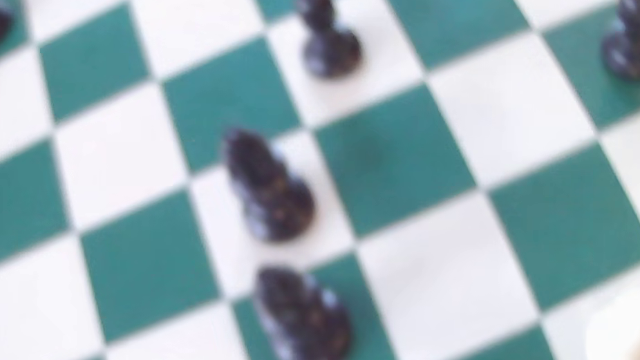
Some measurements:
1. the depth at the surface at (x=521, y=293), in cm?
20 cm.
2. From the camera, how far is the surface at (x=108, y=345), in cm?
21 cm.
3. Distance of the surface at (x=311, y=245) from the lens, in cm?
21 cm.
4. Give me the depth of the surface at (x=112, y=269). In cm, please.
22 cm.
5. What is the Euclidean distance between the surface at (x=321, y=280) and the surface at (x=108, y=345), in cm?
6 cm.
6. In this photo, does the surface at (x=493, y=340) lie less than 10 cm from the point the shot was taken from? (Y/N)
N.
